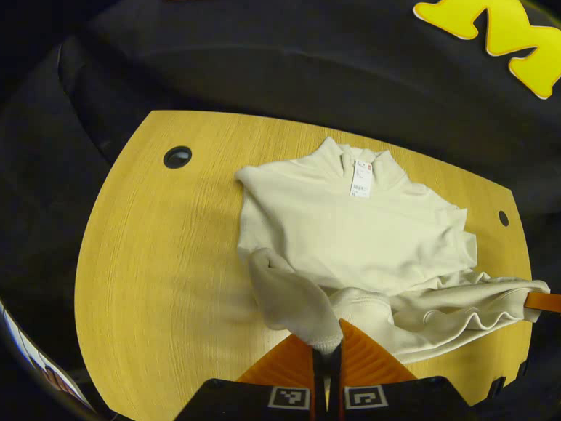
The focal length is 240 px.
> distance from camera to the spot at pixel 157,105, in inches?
~12.6in
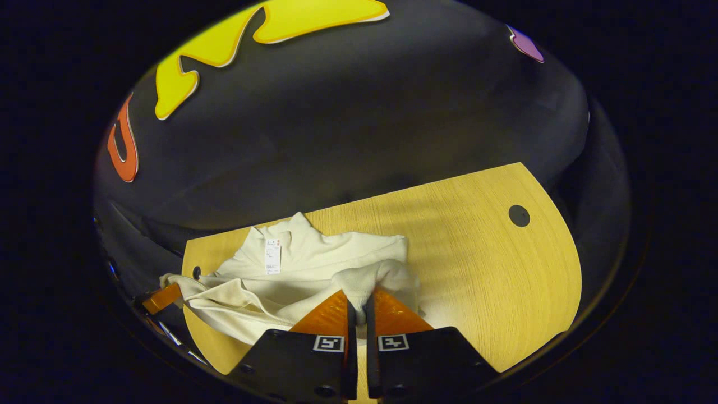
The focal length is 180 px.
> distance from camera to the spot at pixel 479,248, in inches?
~10.2in
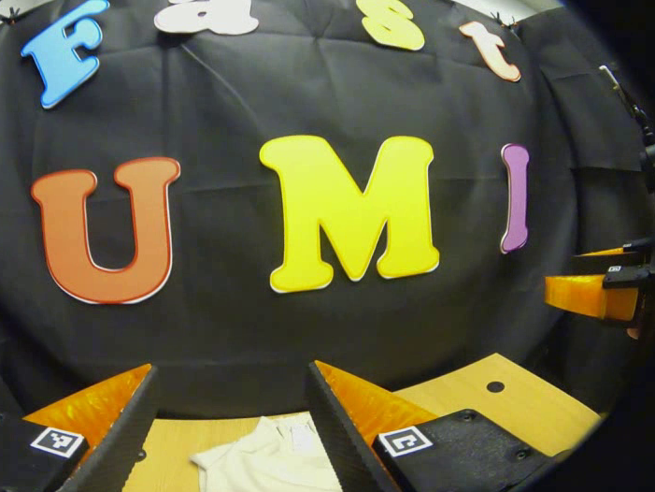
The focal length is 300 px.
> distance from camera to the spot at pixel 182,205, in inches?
~12.6in
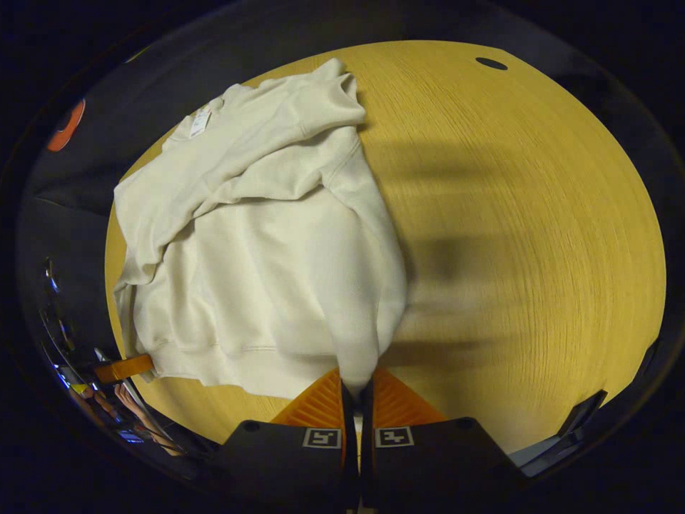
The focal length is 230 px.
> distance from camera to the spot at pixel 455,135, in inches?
~6.9in
